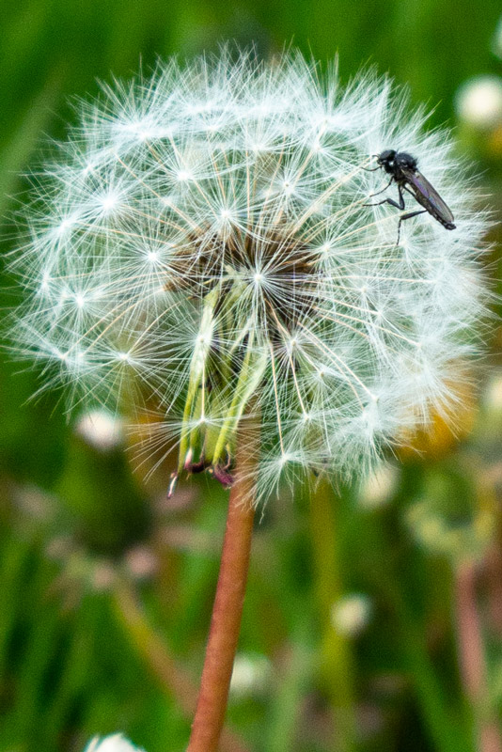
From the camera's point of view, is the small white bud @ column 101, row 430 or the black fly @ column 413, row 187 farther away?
small white bud
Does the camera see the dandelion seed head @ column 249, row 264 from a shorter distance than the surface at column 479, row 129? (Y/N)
Y
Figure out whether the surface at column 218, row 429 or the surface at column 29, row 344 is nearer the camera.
surface at column 218, row 429
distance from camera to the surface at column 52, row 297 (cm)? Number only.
13
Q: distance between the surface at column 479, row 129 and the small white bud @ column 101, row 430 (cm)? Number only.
6
